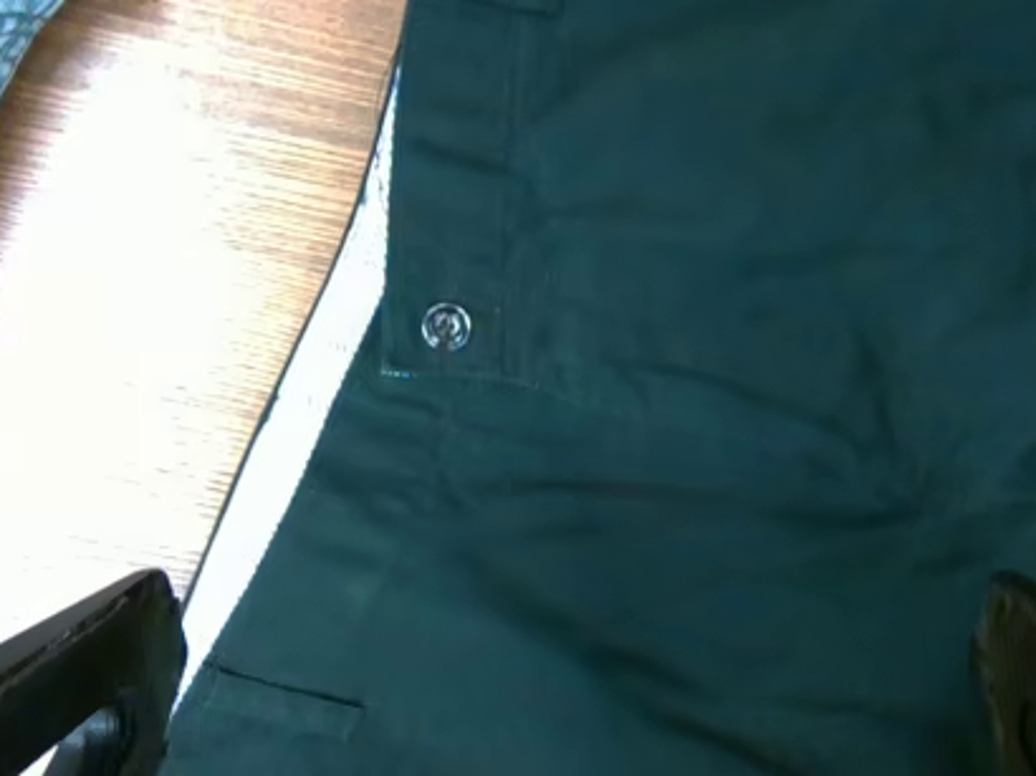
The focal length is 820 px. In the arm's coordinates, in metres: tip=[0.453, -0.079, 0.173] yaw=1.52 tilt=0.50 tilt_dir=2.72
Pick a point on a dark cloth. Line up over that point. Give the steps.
Dark cloth: at (895, 155)
Going straight down, the gripper lands at: (476, 427)
Gap right in the image ≈ 0.144 m
Gap up in the image ≈ 0.094 m
Image right, in the arm's axes = (cos(yaw), sin(yaw)) = (cos(1.52), sin(1.52)) = (0.051, 0.999)
Image up, in the arm's axes = (-sin(yaw), cos(yaw)) = (-0.999, 0.051)
Move = gap right · image right + gap up · image up = 0.144 · (0.051, 0.999) + 0.094 · (-0.999, 0.051) = (-0.087, 0.149) m
Goal = tip + move = (0.453, -0.079) + (-0.087, 0.149) = (0.366, 0.070) m
Distance to move = √((-0.087)² + 0.149²) = 0.173 m
Lined up before moving (within 0.02 m)? 0.173 ≥ 0.02, so no
